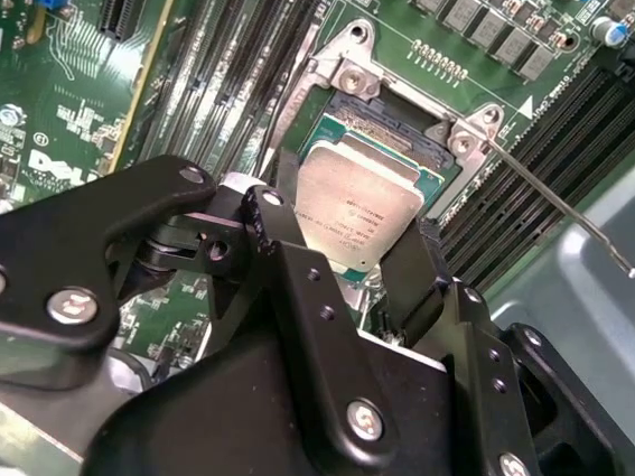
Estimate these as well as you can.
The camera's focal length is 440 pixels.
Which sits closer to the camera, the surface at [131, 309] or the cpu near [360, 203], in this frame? the cpu near [360, 203]
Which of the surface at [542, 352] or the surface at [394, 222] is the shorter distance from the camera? the surface at [542, 352]
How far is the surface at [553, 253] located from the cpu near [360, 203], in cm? around 10 centimetres
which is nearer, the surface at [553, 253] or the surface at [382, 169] the surface at [382, 169]
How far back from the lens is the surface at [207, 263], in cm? around 11 centimetres
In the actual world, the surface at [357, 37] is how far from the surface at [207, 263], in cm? around 9 centimetres
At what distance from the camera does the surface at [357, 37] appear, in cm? around 14 centimetres
